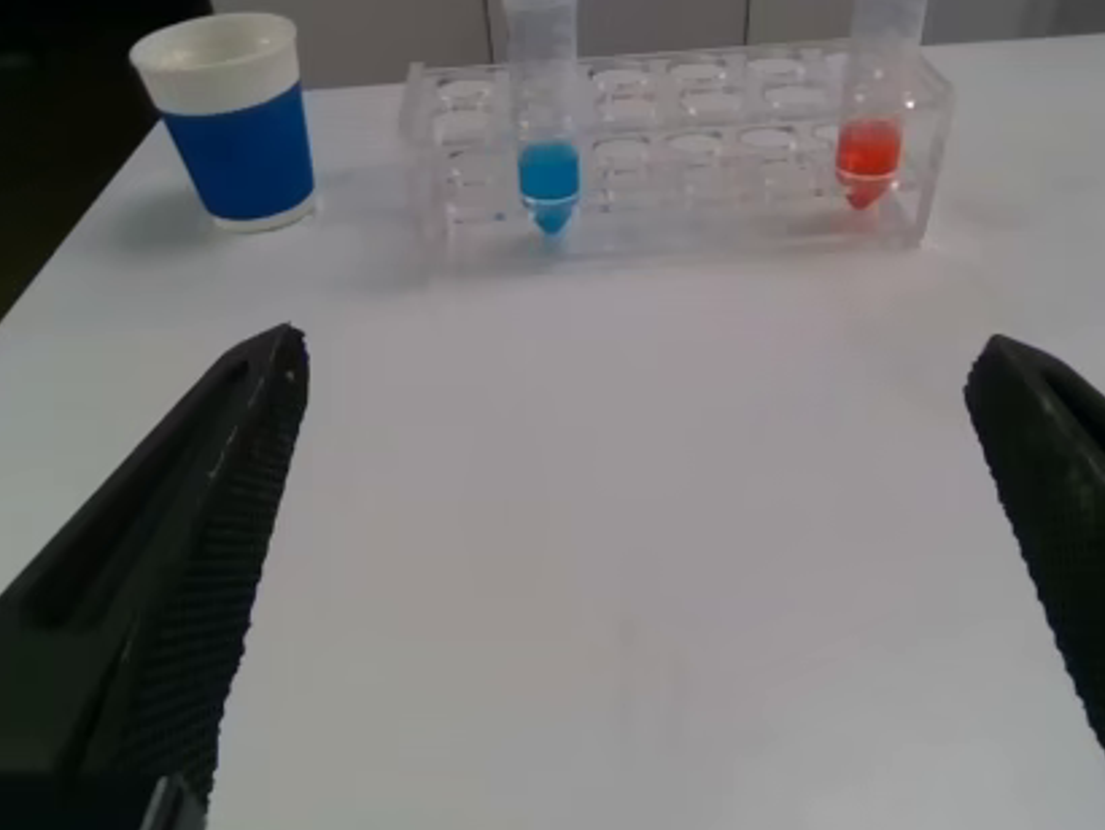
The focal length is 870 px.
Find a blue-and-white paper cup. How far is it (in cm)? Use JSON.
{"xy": [222, 71], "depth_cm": 39.5}
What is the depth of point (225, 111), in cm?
40.9
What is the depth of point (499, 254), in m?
0.422
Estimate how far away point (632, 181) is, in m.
0.395
